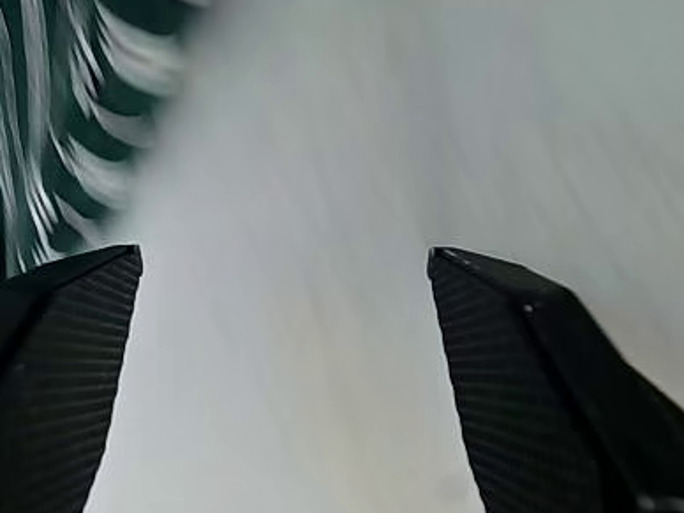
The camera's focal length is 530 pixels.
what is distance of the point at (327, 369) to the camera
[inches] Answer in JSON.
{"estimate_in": 5.1}
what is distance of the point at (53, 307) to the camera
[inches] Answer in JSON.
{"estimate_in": 2.5}
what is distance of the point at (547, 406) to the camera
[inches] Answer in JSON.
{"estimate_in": 2.5}
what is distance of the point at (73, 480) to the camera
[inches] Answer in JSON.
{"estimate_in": 2.8}
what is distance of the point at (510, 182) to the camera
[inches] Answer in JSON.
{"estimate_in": 3.9}
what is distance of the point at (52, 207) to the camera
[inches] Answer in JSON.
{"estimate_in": 6.1}
